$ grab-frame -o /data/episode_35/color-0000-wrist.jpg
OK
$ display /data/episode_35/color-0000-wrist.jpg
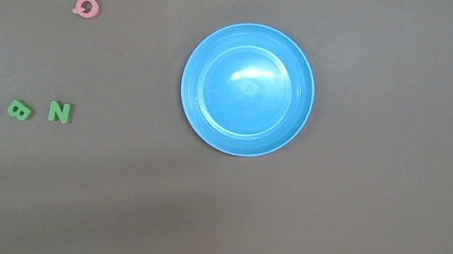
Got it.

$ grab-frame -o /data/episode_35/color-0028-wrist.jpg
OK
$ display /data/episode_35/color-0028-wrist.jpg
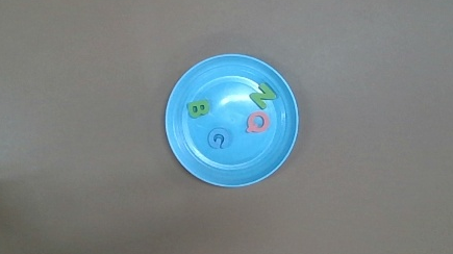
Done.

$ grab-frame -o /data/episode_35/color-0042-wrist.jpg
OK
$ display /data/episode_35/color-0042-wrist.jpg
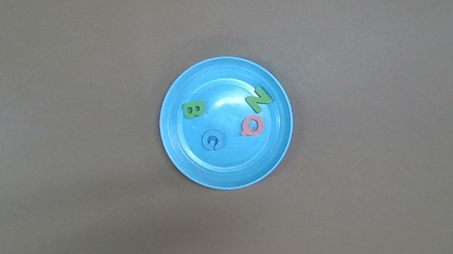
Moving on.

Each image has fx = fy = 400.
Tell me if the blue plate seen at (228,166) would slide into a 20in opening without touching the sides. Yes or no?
yes
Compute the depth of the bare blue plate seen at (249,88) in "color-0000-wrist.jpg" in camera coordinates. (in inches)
The depth is 24.4in.
